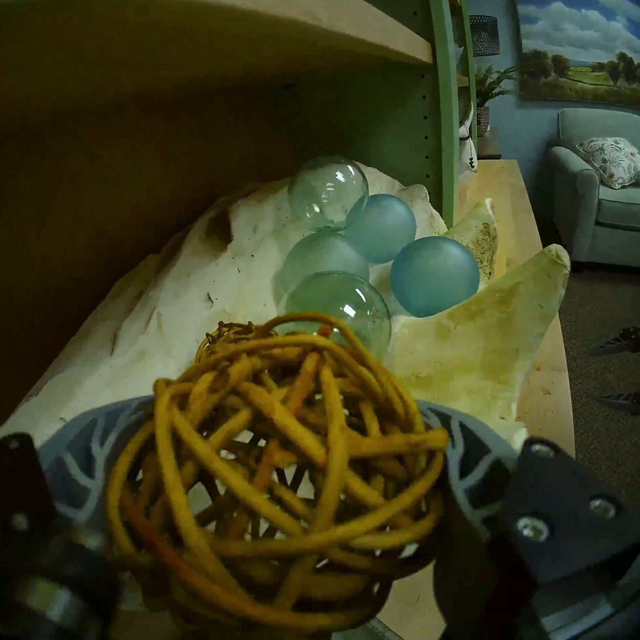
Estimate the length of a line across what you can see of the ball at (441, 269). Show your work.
Actual size ≈ 8.4 cm
Edges: (393, 293), (472, 254)
Apparent size = √((472 − 393)² + (293 − 254)²) = 88 px
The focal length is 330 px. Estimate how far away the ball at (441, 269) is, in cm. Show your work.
Depth = focal length × actual size ÷ apparent size = 330 × 8.4 ÷ 88 = 31.5 cm
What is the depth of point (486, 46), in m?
1.74
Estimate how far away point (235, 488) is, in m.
0.06
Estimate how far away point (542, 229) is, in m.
2.18
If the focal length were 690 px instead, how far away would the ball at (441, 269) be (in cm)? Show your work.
Depth = focal length × actual size ÷ apparent size = 690 × 8.4 ÷ 88 = 65.9 cm
